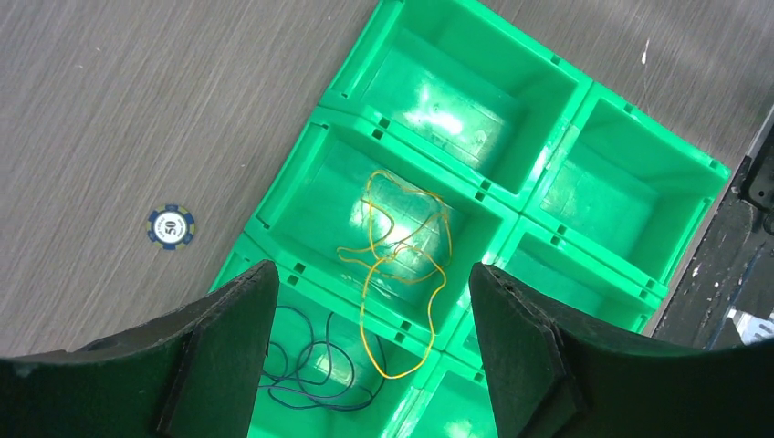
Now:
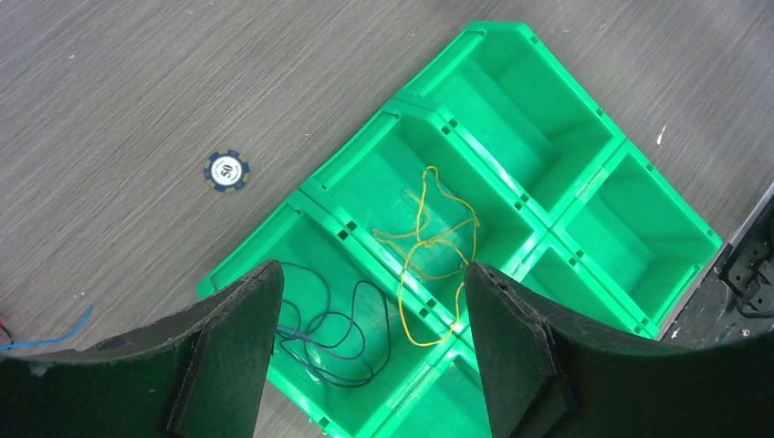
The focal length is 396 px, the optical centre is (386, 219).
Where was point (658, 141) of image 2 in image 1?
[643, 60]
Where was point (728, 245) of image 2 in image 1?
[746, 158]
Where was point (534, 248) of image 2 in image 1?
[508, 238]
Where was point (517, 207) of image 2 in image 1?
[478, 198]
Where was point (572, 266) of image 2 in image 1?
[556, 246]
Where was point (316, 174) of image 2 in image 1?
[258, 211]
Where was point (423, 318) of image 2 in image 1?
[400, 343]
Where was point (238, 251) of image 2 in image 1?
hidden
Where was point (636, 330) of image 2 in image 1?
[642, 295]
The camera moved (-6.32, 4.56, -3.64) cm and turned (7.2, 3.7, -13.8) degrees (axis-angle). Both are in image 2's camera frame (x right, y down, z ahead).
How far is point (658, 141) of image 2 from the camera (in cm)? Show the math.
Match in image 1: (643, 60)
Lens distortion: small
Without the rotation = (643, 60) rotated by (-7.2, -3.7, 13.8) degrees = (623, 177)
Shift in y = 177 - 141 = 36 px
Pixels from centre = 177 - 219 = -42 px
Depth = (focal length * move down - pixels from centre * move ahead) / shift = (396 * 4.56 - (-42) * (-3.64)) / 36 = (1805.76 - 152.88) / 36 = 1652.88 / 36 = 45.9 cm
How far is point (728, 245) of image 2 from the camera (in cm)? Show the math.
Match in image 1: (746, 158)
Lens distortion: small
Without the rotation = (746, 158) rotated by (-7.2, -3.7, 13.8) degrees = (701, 289)
Shift in y = 289 - 245 = 44 px
Pixels from centre = 289 - 219 = 70 px
Depth = (focal length * move down - pixels from centre * move ahead) / shift = (396 * 4.56 - 70 * (-3.64)) / 44 = (1805.76 - (-254.8)) / 44 = 2060.56 / 44 = 46.8 cm
